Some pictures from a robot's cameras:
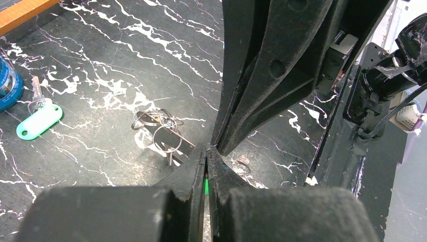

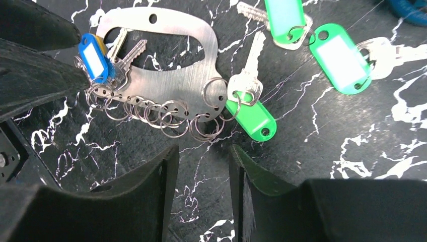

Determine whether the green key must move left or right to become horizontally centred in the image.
left
